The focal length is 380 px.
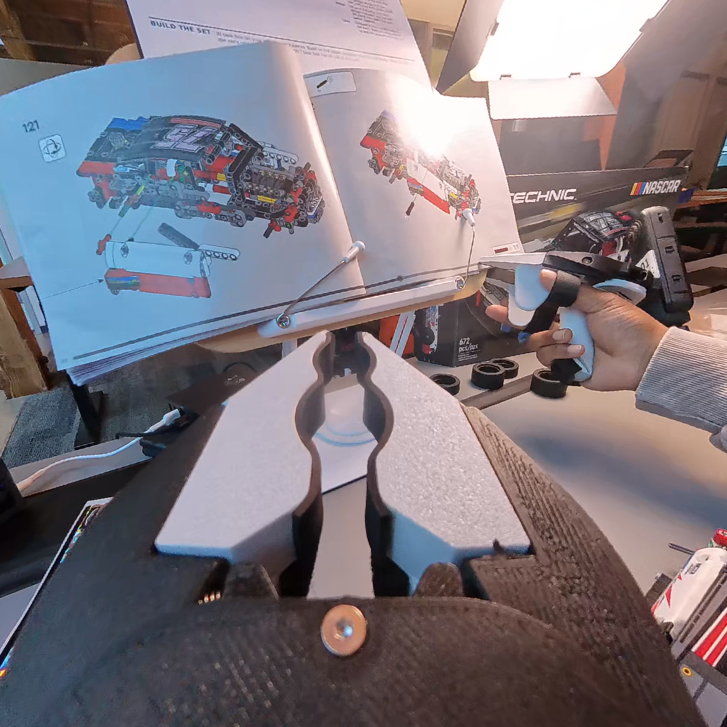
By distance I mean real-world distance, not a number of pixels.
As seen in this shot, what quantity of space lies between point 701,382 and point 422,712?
0.372 m

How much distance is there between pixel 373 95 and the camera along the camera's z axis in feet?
1.172

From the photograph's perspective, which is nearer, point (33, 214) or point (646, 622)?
point (646, 622)

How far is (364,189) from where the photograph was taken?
334 millimetres

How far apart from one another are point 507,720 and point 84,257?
0.940 feet

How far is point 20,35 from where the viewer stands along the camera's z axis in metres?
2.790

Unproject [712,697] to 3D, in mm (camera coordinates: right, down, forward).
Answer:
(137, 132, 154)

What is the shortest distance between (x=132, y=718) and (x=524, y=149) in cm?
65.8

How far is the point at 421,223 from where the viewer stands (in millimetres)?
369

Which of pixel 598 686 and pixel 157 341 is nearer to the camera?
pixel 598 686

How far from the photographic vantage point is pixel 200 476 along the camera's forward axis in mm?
75

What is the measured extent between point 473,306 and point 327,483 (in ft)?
1.116

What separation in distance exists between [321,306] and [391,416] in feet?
0.699

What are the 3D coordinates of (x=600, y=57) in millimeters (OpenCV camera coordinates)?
(317, -414, 536)

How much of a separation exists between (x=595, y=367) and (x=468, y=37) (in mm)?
403

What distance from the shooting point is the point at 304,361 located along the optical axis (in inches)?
4.46

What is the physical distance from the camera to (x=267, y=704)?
4.2 cm

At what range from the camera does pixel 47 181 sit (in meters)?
0.223

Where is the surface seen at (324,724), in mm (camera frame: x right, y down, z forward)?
(-5, 40, 41)

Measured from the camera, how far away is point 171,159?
0.239 metres
